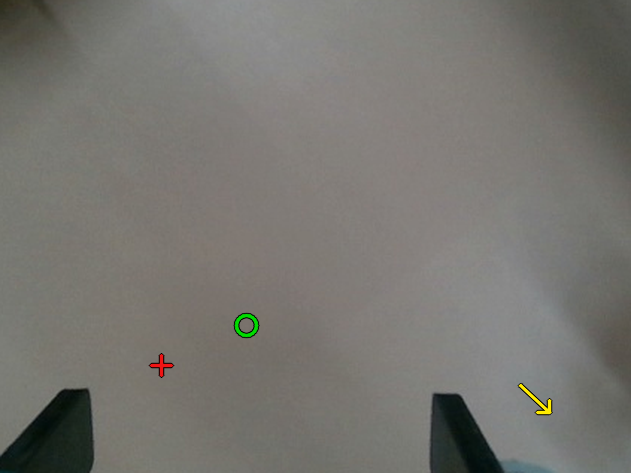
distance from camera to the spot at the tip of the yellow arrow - 0.664 metres
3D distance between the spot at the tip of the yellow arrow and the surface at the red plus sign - 0.434 metres
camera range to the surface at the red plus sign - 0.630 metres
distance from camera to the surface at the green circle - 0.626 metres
